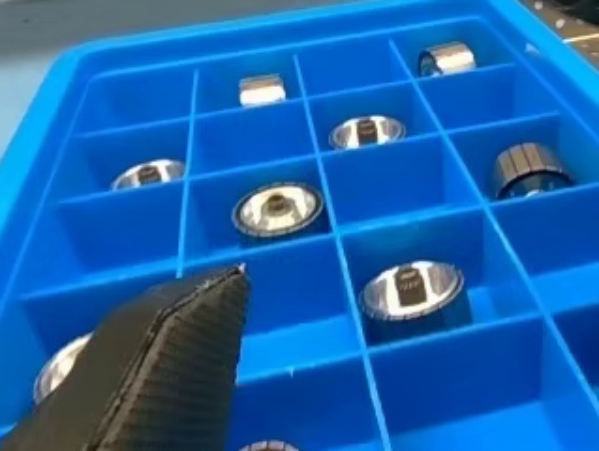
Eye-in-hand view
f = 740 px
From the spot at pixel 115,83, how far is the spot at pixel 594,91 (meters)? roughly 0.234 meters
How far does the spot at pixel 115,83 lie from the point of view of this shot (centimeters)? roughly 38.4 centimeters
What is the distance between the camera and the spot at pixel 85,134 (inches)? roughly 13.5 inches
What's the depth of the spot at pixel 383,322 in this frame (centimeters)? roughly 23.9 centimeters
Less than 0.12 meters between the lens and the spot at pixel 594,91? no
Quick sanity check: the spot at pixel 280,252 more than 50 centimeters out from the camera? no
